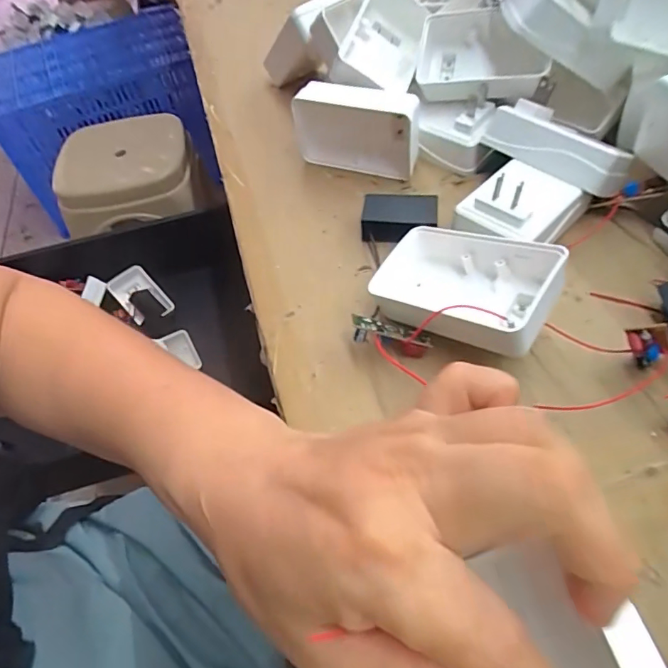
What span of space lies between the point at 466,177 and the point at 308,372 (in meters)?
0.193

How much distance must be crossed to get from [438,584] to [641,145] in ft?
1.012

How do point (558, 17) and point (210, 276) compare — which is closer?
point (558, 17)

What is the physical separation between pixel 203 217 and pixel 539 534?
2.131 feet

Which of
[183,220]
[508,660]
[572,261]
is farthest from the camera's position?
[183,220]

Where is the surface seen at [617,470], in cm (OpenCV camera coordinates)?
(12.7, 6.1, 21.0)

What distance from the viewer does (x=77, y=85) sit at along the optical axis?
1.414m

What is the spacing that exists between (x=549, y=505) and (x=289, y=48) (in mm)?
427

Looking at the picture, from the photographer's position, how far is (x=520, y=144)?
0.999ft

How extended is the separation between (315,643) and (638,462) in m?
0.166

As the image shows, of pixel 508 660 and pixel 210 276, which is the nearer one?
pixel 508 660

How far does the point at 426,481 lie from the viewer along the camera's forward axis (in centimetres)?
12.3

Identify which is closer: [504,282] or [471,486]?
[471,486]

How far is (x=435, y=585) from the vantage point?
113 mm

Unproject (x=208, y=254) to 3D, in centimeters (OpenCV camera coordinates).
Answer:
(-19.2, -12.1, 71.7)

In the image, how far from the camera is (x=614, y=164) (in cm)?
27.5

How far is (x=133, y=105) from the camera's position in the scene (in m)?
1.375

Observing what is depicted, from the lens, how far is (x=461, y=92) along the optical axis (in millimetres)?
339

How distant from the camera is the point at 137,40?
1604 mm

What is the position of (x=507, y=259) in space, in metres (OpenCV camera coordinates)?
(0.090, -0.039, 0.243)

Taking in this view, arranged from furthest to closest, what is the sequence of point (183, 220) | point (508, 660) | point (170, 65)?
point (170, 65)
point (183, 220)
point (508, 660)

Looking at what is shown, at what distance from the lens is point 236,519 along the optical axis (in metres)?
0.146

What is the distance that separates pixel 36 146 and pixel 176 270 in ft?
3.334
